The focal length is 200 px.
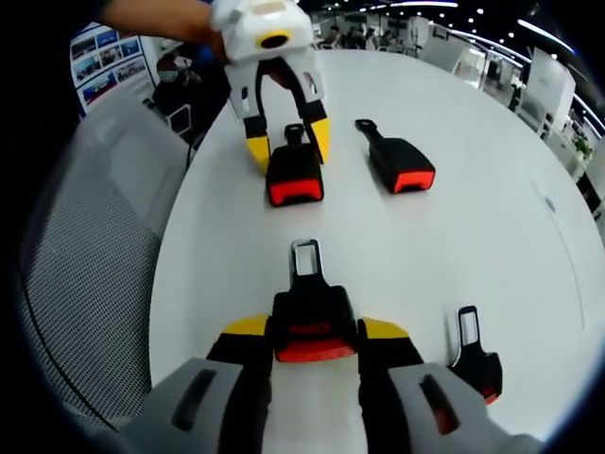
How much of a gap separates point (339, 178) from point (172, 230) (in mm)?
192

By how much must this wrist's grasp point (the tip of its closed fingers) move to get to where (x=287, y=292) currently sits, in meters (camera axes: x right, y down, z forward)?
(-0.019, -0.022, 0.001)

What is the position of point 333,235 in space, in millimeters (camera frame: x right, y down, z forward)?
(18, 3, 163)

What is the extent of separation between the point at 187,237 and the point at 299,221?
0.117 m

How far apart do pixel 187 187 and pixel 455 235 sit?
30.9 cm

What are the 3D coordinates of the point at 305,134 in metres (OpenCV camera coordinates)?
(-0.007, -0.132, 0.251)

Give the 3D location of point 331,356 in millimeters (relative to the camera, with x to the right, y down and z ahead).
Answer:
(12, 72, 100)

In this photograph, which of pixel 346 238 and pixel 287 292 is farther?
pixel 346 238

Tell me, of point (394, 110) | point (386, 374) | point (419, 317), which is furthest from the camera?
point (394, 110)

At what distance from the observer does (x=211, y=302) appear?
0.139 meters

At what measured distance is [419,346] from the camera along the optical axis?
10.7cm

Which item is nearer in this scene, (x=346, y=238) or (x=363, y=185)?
(x=346, y=238)

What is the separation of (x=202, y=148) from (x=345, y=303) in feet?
1.030

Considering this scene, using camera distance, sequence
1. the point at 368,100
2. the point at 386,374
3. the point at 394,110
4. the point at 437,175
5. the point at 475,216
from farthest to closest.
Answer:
the point at 368,100 > the point at 394,110 > the point at 437,175 > the point at 475,216 > the point at 386,374

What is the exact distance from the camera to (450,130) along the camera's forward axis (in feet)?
0.831

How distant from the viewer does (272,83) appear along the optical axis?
17.75 inches

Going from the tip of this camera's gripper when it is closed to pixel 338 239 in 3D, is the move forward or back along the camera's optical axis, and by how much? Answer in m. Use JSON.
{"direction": "forward", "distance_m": 0.035}

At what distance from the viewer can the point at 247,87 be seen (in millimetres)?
147

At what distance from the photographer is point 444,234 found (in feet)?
0.499

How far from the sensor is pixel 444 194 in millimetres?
177

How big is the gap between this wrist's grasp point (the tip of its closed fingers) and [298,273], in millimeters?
38

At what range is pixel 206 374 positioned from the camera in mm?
50

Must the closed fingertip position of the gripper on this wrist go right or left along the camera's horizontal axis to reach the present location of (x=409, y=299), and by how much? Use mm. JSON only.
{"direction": "right", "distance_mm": 68}

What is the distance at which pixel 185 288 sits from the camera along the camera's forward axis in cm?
14.7

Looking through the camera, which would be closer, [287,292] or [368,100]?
[287,292]

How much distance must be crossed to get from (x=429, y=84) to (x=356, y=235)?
0.667m

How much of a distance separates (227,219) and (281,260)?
7.3cm
